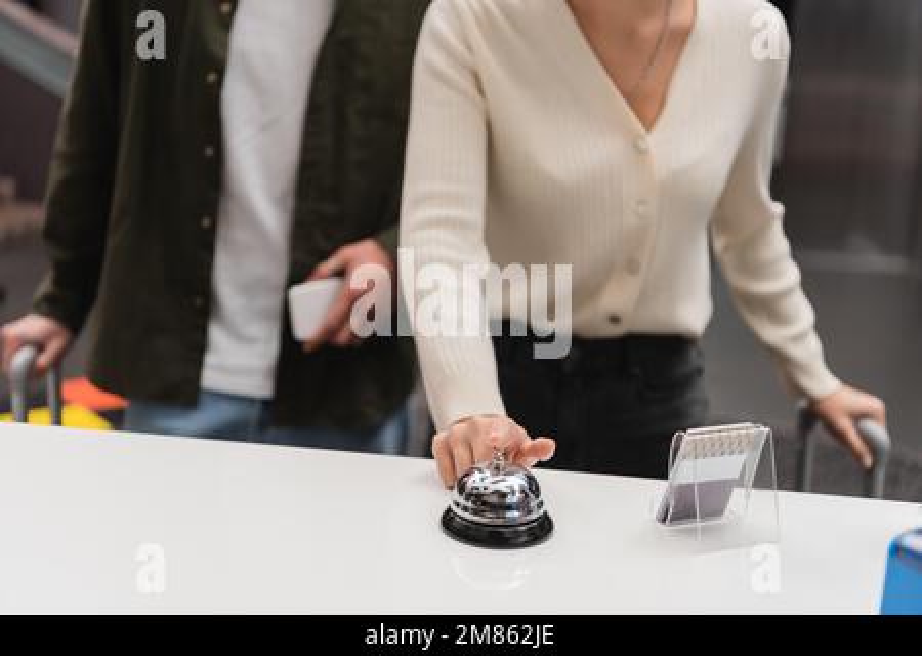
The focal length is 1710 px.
In this image, is the white smartphone located at (312,306) over 4 m away from the camera?

No

What's the as-the-crow-flies distance from the white smartphone located at (312,306) to the silver service bell located at (498,507)?

0.53 m

How far does the surface at (677,48) sit from the surface at (322,203)?

0.46 m

What is the depth value of the silver service bell located at (498,507)?

1.42 m

what depth is the surface at (222,15) at

1.94 m

Could you estimate how far the surface at (9,37) is from the camera?

2.46 m

Estimate how far from the lens the surface at (677,48) is.

1.74 m

